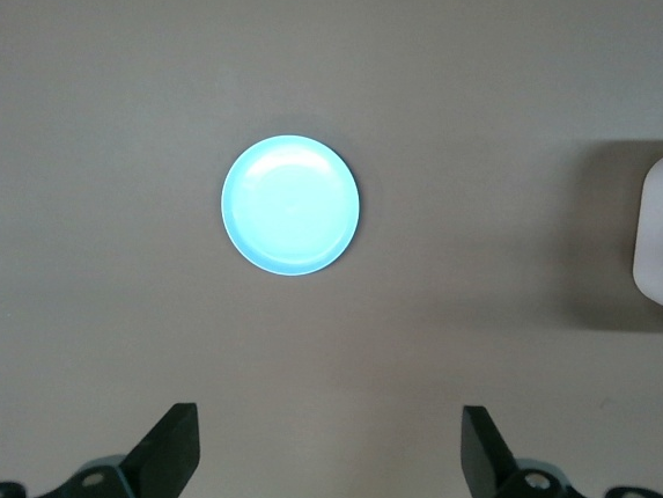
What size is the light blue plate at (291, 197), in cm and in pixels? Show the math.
Actual span: about 18.5 cm
Edge pixels: (228, 174), (352, 236)
Span in the image = sqrt((352 - 228)^2 + (236 - 174)^2) = 139 px
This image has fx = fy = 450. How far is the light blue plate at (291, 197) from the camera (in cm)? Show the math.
Distance from the camera = focal length * actual span / span in the image = 450 * 18.5 / 139 = 59.9 cm
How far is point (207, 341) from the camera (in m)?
0.65
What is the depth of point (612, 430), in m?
0.65
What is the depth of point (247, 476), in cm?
68.8
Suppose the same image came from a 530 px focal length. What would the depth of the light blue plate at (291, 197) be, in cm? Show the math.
Distance from the camera = focal length * actual span / span in the image = 530 * 18.5 / 139 = 70.5 cm
